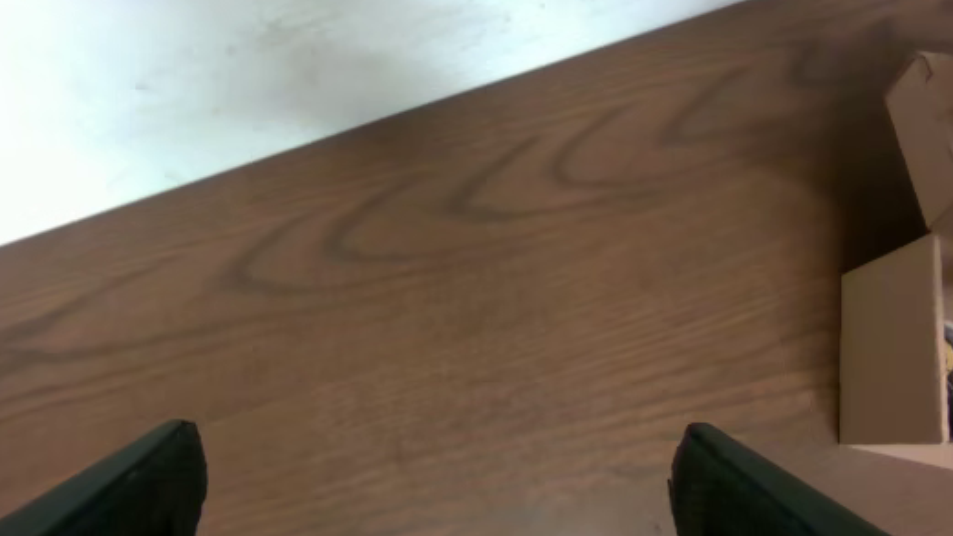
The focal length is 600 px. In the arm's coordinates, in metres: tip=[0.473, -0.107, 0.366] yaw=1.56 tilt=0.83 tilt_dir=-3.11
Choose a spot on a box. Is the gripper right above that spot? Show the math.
Box: at (926, 282)
Where the gripper would land: (454, 469)
Error right in the picture ≈ 0.305 m
Error up in the picture ≈ 0.112 m
Picture right, in the arm's axes = (cos(yaw), sin(yaw)) = (cos(1.56), sin(1.56)) = (0.011, 1.000)
Picture up, in the arm's axes = (-sin(yaw), cos(yaw)) = (-1.000, 0.011)
Move = error right × picture right + error up × picture up = 0.305 × (0.011, 1.000) + 0.112 × (-1.000, 0.011) = (-0.109, 0.306) m
New position = tip + move = (0.473, -0.107) + (-0.109, 0.306) = (0.364, 0.199) m
Length of the move = √((-0.109)² + 0.306²) = 0.325 m
Lined up (within 0.02 m)? 0.325 ≥ 0.02, so no
